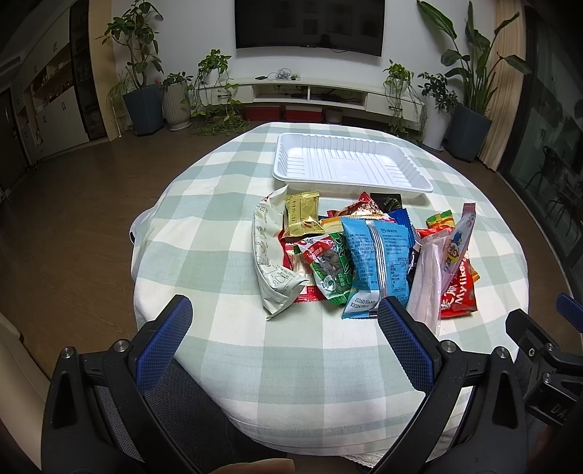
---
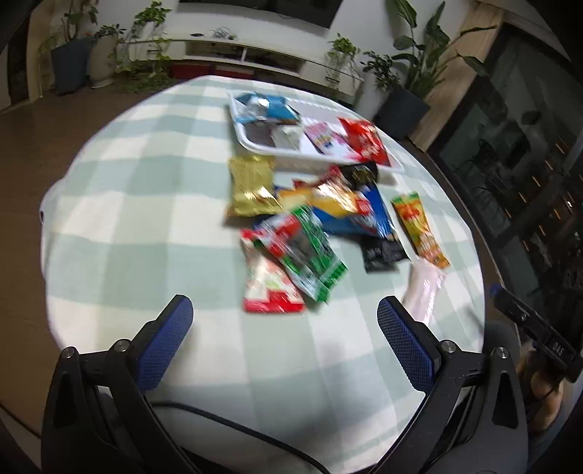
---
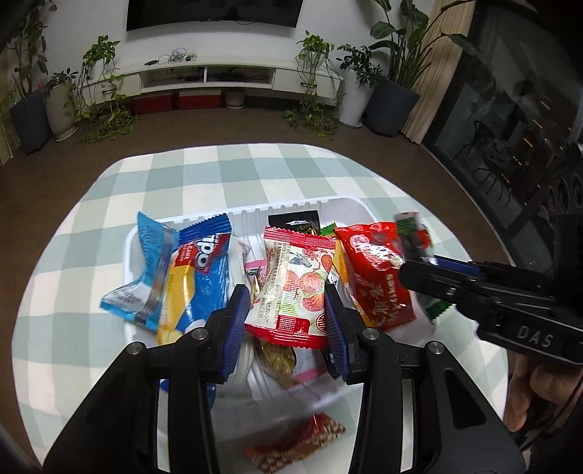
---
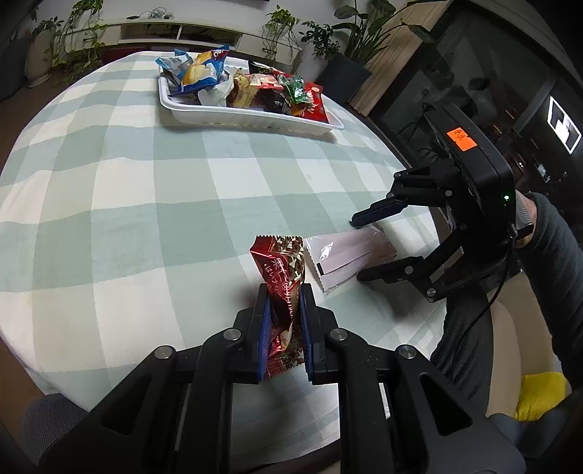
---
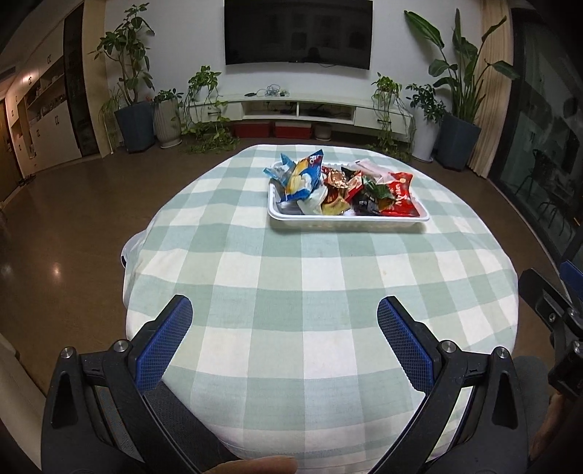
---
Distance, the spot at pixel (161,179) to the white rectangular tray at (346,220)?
Around 64.8 in.
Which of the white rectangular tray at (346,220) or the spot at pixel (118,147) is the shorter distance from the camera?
The white rectangular tray at (346,220).
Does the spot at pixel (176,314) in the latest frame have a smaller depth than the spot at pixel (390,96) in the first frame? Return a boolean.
True
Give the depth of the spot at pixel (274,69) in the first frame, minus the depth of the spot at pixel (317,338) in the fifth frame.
60.4 in.
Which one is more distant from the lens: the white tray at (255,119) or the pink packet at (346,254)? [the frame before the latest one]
The white tray.
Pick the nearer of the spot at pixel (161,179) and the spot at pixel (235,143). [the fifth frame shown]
The spot at pixel (161,179).
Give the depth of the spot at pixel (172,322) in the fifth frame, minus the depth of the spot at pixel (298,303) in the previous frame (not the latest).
-0.9 in.
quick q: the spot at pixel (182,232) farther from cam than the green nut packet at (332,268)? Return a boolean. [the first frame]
True
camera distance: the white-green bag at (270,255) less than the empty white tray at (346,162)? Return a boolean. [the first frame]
True
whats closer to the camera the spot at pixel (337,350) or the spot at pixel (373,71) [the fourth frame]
The spot at pixel (337,350).
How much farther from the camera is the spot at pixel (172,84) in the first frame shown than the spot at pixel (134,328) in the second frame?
57.9 in.
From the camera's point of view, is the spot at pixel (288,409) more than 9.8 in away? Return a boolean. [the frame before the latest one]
False
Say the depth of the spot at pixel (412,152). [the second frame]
Around 81.5 in.
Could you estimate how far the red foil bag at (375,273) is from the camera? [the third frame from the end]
Around 8.0 in.
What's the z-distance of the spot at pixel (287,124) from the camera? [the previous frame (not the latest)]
Around 11.4 in.
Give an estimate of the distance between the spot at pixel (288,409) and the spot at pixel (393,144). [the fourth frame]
Around 111.6 in.
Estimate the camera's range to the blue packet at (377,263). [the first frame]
Around 8.6 in.
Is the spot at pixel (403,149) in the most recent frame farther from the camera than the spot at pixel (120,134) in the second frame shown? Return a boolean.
True
